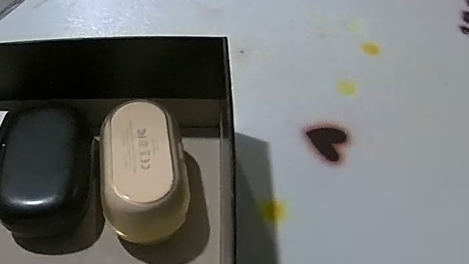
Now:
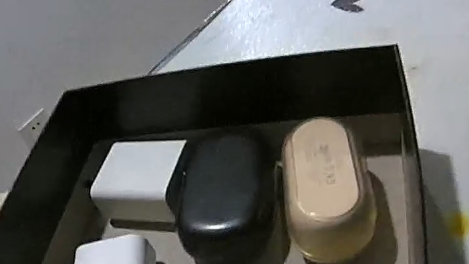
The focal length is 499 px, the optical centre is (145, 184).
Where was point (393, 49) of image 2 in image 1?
[222, 41]
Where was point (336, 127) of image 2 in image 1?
[155, 112]
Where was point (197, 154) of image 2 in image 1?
[17, 126]
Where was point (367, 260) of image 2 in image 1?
[178, 240]
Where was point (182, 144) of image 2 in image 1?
[3, 114]
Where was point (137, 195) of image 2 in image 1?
out of view
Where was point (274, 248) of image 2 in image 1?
[88, 224]
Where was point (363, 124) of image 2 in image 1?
[183, 107]
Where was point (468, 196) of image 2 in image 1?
[282, 183]
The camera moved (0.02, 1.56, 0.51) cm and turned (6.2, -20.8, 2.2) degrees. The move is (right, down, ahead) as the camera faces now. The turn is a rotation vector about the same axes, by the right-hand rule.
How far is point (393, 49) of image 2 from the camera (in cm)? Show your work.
Match in image 1: (222, 41)
Lens distortion: too large to triangulate
Depth ≈ 21.2 cm
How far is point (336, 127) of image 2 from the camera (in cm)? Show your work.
Match in image 1: (155, 112)
Lens distortion: too large to triangulate
Depth ≈ 22.9 cm
